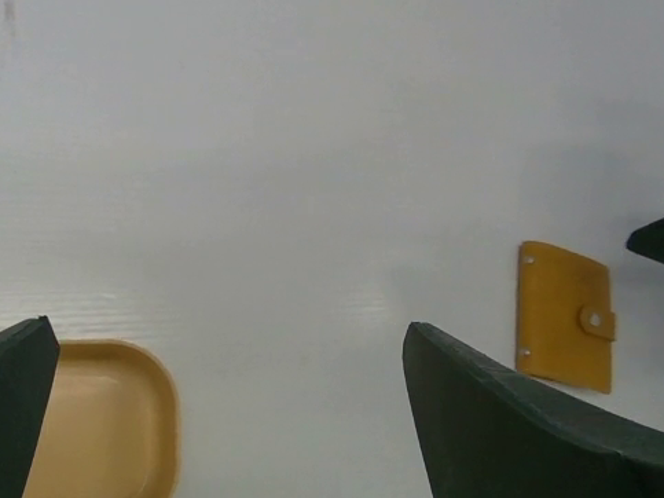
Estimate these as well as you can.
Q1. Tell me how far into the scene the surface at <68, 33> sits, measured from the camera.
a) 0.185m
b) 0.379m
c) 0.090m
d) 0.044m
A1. b

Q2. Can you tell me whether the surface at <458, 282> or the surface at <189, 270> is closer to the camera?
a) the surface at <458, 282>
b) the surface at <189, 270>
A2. b

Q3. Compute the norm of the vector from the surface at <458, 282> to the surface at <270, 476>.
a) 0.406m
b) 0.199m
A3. b

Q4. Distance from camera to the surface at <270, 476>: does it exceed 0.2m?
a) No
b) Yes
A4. b

